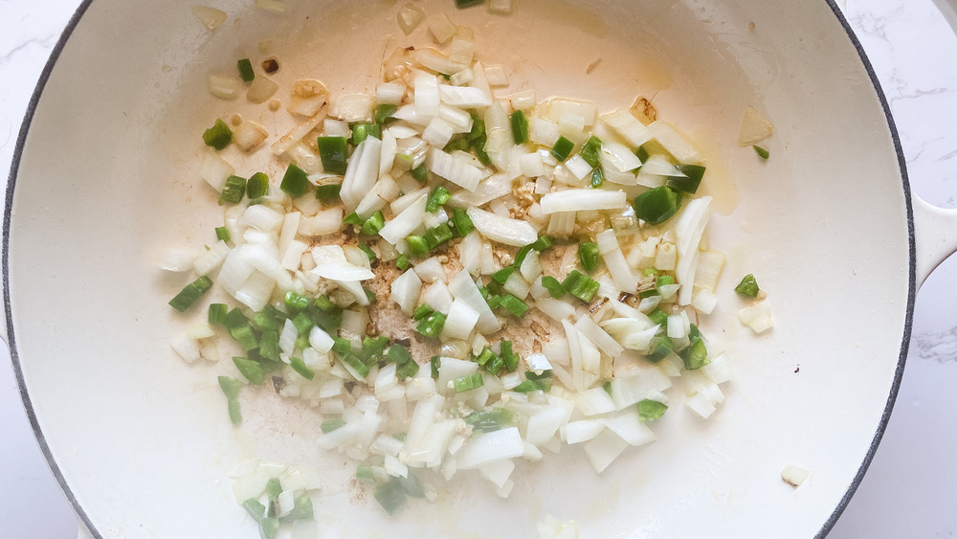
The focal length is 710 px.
The chopped onion at <583, 200> has a depth from the camera of 9.2 inches.
The depth of the diced white onion piece at <690, 244> is 9.3 inches.
The range from the camera to the surface at <29, 375> is 8.6 inches.
In camera coordinates, the surface at <849, 211> has a depth of 9.1 inches.
